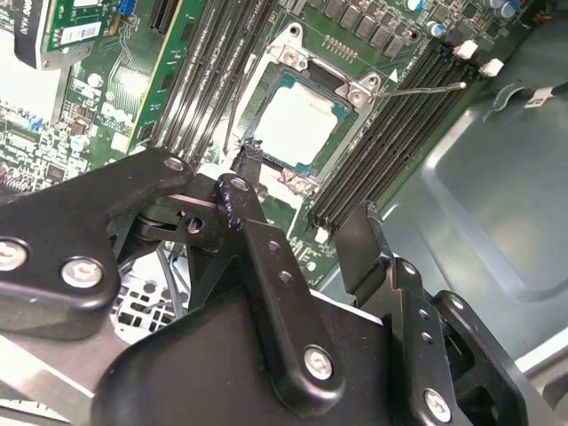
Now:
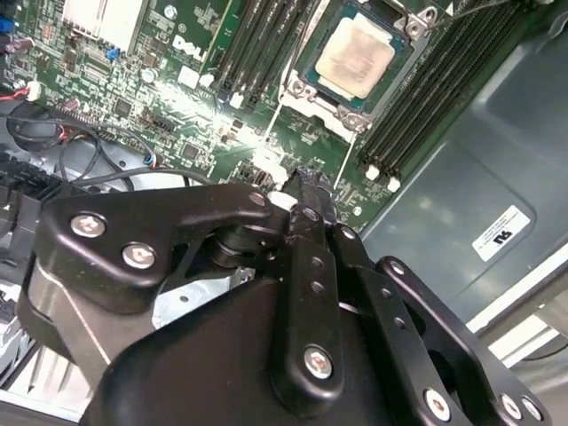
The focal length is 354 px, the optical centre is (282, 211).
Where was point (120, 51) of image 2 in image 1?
[42, 121]
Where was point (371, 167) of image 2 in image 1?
[320, 231]
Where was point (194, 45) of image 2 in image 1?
[125, 112]
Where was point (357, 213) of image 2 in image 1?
[311, 268]
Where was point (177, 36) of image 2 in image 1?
[105, 104]
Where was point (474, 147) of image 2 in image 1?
[421, 219]
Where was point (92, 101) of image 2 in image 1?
[22, 167]
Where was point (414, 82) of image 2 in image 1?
[361, 146]
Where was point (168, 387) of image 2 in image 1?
on the gripper
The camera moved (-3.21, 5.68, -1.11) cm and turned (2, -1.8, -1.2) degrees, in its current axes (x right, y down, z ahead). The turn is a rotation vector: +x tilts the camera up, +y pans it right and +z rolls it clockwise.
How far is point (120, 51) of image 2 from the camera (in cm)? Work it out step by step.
In image 1: (42, 121)
Lens distortion: small
Corrected for the turn = (42, 121) rotated by (-2, 1.8, 1.2) degrees = (62, 131)
Parallax in y = 131 − 51 = 80 px
Pixels from centre = 131 − 211 = -80 px
Depth = (focal length × move down − pixels from centre × move ahead) ÷ parallax = (354 × 5.68 − (-80) × (-1.11)) ÷ 80 = (2010.72 − 88.8) ÷ 80 = 1921.92 ÷ 80 = 24.0 cm
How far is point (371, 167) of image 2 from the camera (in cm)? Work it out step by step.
In image 1: (320, 231)
Lens distortion: small
Corrected for the turn = (320, 231) rotated by (-2, 1.8, 1.2) degrees = (331, 244)
Parallax in y = 244 − 167 = 77 px
Pixels from centre = 244 − 211 = 33 px
Depth = (focal length × move down − pixels from centre × move ahead) ÷ parallax = (354 × 5.68 − 33 × (-1.11)) ÷ 77 = (2010.72 − (-36.63)) ÷ 77 = 2047.35 ÷ 77 = 26.6 cm
